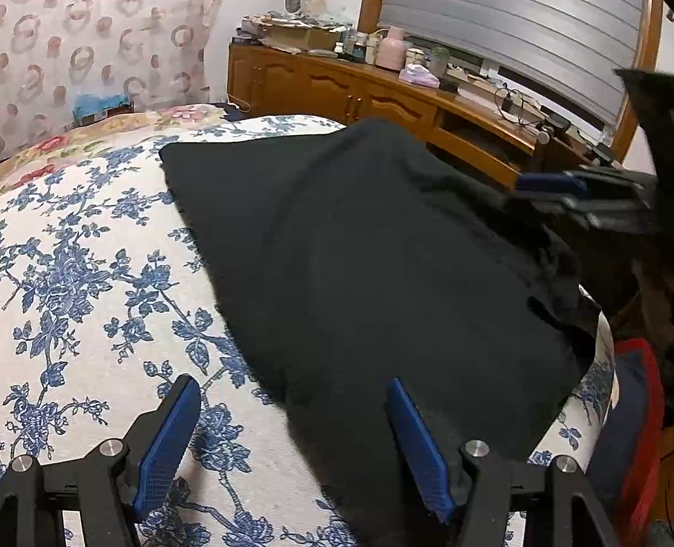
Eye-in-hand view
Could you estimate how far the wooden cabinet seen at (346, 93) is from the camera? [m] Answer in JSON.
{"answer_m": 1.298}
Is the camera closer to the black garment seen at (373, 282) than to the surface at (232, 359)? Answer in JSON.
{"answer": false}
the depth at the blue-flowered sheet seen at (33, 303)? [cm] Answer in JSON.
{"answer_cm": 13.0}
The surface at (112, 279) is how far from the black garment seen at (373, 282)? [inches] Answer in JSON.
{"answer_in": 5.8}
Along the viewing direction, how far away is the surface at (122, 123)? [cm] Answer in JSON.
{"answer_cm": 97.7}
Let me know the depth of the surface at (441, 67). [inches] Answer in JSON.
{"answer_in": 48.8}
